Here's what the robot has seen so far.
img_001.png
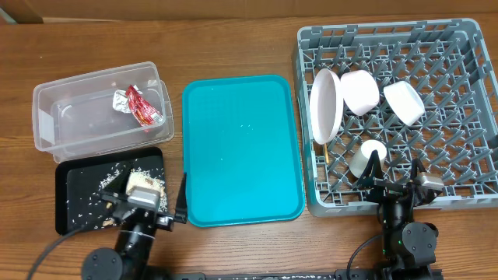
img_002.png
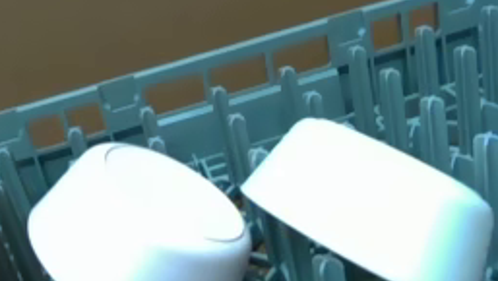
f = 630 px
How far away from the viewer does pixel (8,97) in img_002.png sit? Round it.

58 cm

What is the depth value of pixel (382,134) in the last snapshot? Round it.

52 cm

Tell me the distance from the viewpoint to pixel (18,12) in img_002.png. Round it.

55 cm

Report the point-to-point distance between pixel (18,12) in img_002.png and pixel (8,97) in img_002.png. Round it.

9 cm

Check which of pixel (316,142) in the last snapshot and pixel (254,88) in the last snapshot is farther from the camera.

pixel (254,88) in the last snapshot

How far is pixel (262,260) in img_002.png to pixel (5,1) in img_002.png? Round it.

34 cm

